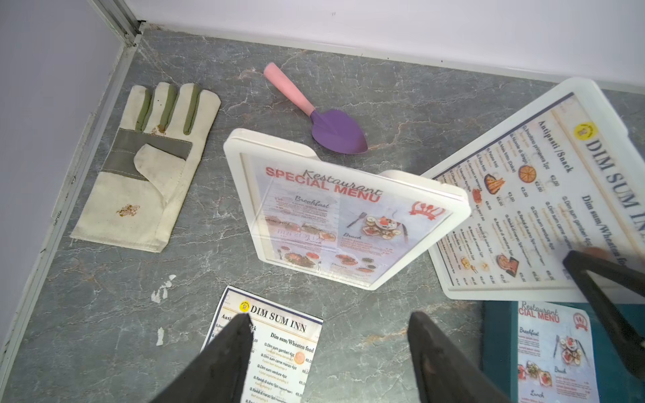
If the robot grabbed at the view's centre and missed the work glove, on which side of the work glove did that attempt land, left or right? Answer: right
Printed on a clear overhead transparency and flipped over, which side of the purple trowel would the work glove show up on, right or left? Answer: right
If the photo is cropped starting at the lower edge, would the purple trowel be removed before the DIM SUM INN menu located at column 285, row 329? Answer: no
